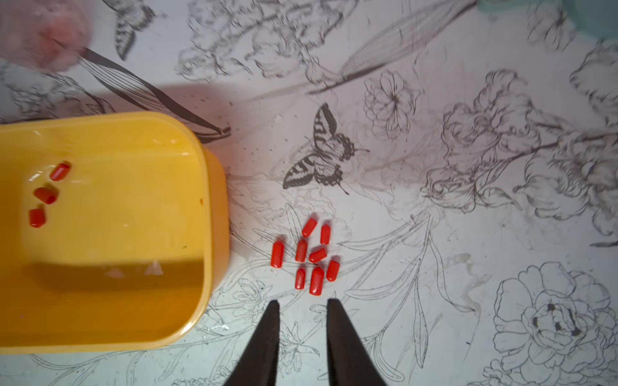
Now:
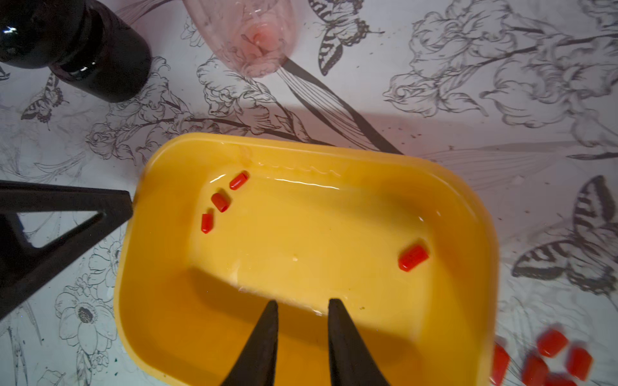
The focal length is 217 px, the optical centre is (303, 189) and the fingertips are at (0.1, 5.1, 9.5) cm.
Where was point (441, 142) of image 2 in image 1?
[223, 100]
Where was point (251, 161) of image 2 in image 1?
[66, 150]
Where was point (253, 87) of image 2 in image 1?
[60, 81]
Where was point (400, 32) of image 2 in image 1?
[179, 13]
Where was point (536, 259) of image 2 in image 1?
[296, 172]
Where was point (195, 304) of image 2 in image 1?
[39, 294]
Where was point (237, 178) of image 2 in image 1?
[56, 169]
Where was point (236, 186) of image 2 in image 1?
[58, 177]
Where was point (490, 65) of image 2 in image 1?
[248, 33]
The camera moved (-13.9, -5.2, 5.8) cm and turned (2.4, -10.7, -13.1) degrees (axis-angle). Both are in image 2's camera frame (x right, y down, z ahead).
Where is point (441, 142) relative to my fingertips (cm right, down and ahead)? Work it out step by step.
Match in image 1: (223, 100)
Lens distortion: small
With the camera's turn undone = (223, 100) rotated by (-2.4, 10.7, 13.1) degrees = (287, 103)
Parallax in x = 287 − 441 = -154 px
Pixels from centre = 287 − 303 = -16 px
Depth = (focal length × move right − pixels from centre × move ahead) ÷ parallax = (217 × (-13.9) − (-16) × 5.8) ÷ (-154) = (-3016.3 − (-92.8)) ÷ (-154) = -2923.5 ÷ (-154) = 19.0 cm
Right of the camera ≈ 12.1 cm
Down from the camera ≈ -3.8 cm
From the fingertips = (right, down, depth) − fingertips = (12.1, -3.8, 19.0) − (0.1, 5.1, 9.5) = (12.0, -8.9, 9.5) cm
Would the fingertips close on that exact spot? no
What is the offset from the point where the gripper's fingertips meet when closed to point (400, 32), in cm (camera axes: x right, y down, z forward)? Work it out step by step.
Match in image 1: (179, 13)
Lens distortion: small
With the camera's turn undone = (179, 13) rotated by (-2.4, 10.7, 13.1) degrees = (267, 22)
Parallax in x = 267 − 400 = -133 px
Pixels from centre = 267 − 303 = -36 px
Depth = (focal length × move right − pixels from centre × move ahead) ÷ parallax = (217 × (-13.9) − (-36) × 5.8) ÷ (-133) = (-3016.3 − (-208.8)) ÷ (-133) = -2807.5 ÷ (-133) = 21.1 cm
Right of the camera ≈ 9.5 cm
Down from the camera ≈ -14.3 cm
From the fingertips = (right, down, depth) − fingertips = (9.5, -14.3, 21.1) − (0.1, 5.1, 9.5) = (9.4, -19.4, 11.6) cm
Would the fingertips close on that exact spot? no
